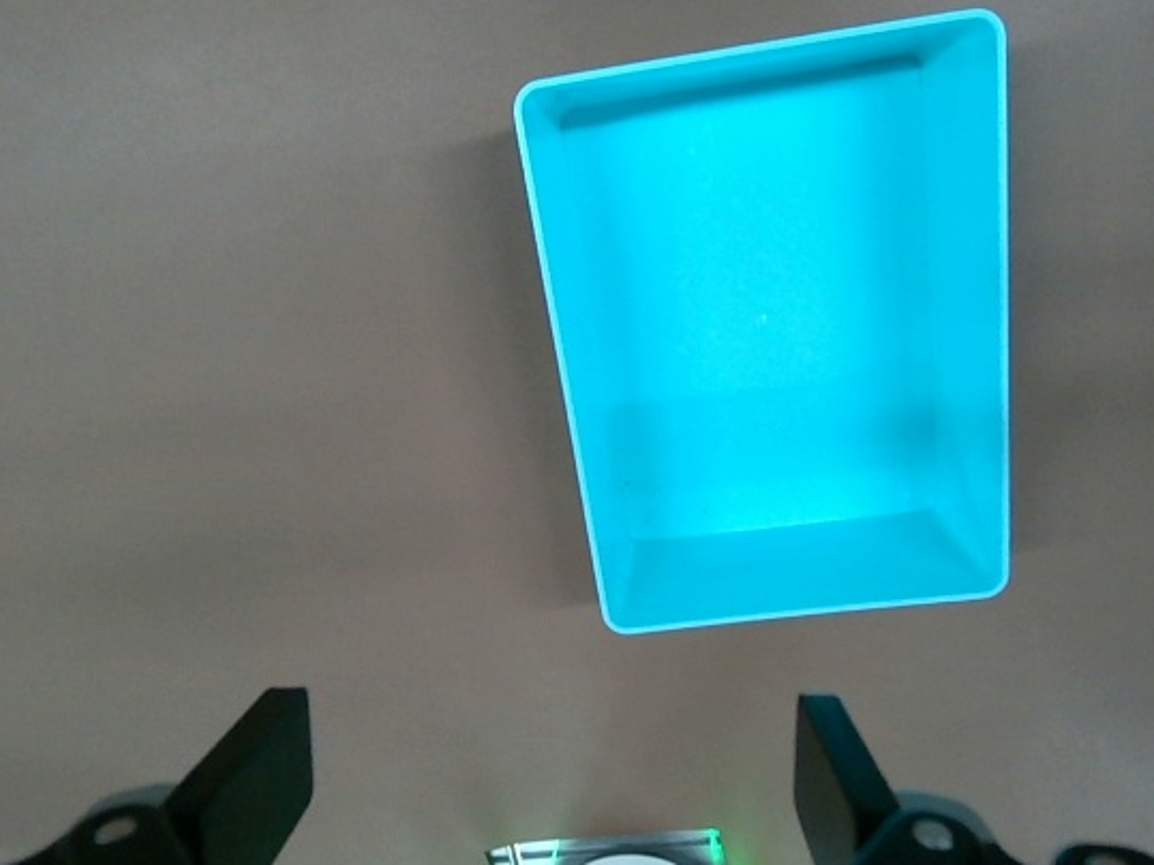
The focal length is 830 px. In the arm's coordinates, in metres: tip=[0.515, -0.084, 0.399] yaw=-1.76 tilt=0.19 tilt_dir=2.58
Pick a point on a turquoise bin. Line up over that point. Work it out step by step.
Turquoise bin: at (782, 317)
Where the gripper would land: (635, 322)
Offset right in the picture ≈ 0.095 m
Offset up in the picture ≈ 0.003 m
Picture right, in the arm's axes = (cos(yaw), sin(yaw)) = (cos(-1.76), sin(-1.76)) = (-0.188, -0.982)
Picture up, in the arm's axes = (-sin(yaw), cos(yaw)) = (0.982, -0.188)
Move = offset right × picture right + offset up × picture up = 0.095 × (-0.188, -0.982) + 0.003 × (0.982, -0.188) = (-0.015, -0.094) m
Goal = tip + move = (0.515, -0.084) + (-0.015, -0.094) = (0.500, -0.178) m
Length of the move = √((-0.015)² + (-0.094)²) = 0.095 m
Lined up before moving (within 0.02 m)? 0.095 ≥ 0.02, so no
